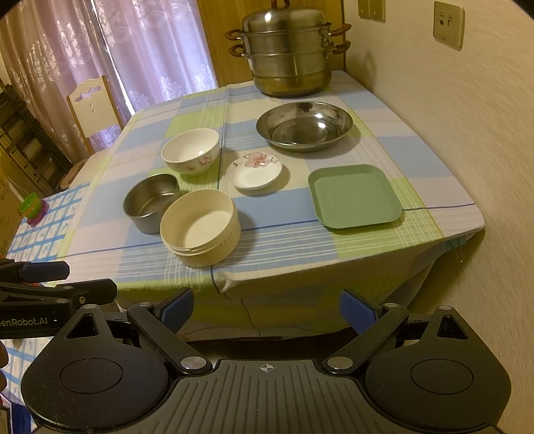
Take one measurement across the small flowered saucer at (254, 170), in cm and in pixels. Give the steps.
True size ≈ 10.3 cm
Opposite edges: (230, 182), (279, 159)
Size in pixels = √((279 - 230)² + (182 - 159)²) = 54 px
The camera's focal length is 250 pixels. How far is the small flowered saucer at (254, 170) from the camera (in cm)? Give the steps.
Depth = focal length · true size / size in pixels = 250 · 10.3 / 54 = 47.7 cm
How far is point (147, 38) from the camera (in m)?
1.202
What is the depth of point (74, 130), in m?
1.619
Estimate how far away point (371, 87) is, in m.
0.668
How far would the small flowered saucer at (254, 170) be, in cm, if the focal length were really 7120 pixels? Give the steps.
Depth = focal length · true size / size in pixels = 7120 · 10.3 / 54 = 1358.1 cm
